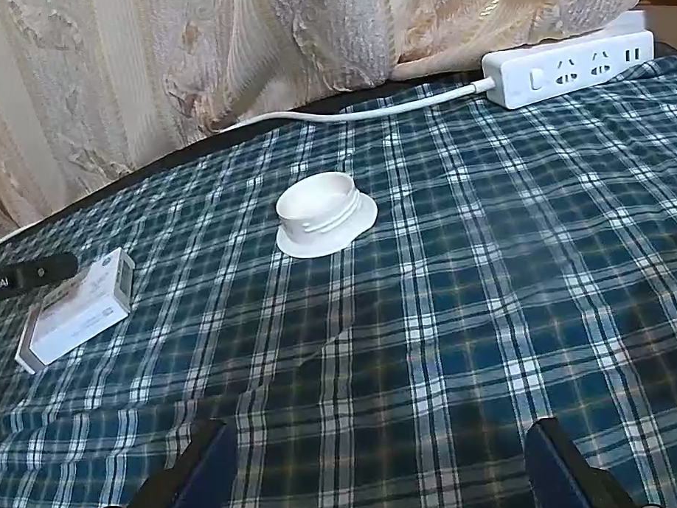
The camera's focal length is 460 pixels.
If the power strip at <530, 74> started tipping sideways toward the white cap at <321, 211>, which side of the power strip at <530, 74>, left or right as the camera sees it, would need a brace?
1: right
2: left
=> 2
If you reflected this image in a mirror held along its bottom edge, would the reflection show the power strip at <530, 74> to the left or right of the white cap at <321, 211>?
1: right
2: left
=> 1
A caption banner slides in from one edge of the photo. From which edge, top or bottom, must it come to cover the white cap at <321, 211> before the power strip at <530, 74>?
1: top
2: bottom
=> 2
